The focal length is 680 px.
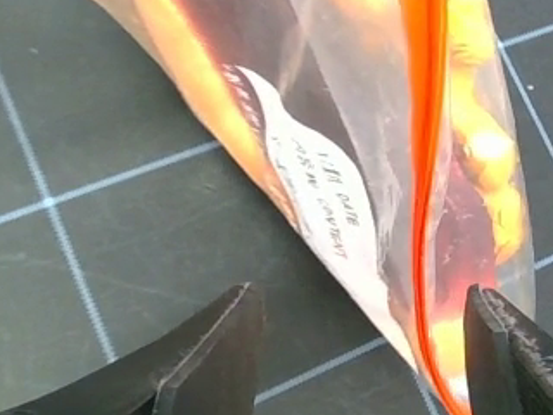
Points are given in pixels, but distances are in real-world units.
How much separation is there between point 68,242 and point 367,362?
12.8 centimetres

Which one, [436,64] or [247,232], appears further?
[247,232]

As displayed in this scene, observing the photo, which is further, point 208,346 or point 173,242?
point 173,242

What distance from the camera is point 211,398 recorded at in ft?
0.350

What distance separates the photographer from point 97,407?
0.271ft

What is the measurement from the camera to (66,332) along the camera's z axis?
0.268 m

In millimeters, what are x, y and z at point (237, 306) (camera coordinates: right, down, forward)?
(-7, 19, 128)

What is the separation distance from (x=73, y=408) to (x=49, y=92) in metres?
0.229

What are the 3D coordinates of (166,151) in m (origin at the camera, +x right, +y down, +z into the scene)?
(-0.044, -0.023, 0.290)

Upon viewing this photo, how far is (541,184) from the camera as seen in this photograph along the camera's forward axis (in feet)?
1.001

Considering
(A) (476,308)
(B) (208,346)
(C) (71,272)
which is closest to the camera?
(B) (208,346)

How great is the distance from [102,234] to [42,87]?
0.066 metres

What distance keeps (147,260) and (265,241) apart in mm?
47

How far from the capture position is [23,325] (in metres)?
0.267

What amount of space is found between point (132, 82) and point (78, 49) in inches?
1.01

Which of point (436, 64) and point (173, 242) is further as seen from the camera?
point (173, 242)

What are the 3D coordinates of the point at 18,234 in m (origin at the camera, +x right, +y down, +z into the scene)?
(-0.098, 0.011, 0.275)

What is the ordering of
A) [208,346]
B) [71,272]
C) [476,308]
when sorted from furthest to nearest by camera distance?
[71,272] > [476,308] > [208,346]

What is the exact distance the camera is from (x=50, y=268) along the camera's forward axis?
273mm

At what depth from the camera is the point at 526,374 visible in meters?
0.091

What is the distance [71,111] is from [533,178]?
0.205 metres

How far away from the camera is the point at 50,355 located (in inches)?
10.46

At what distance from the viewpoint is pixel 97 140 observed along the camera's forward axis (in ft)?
0.944
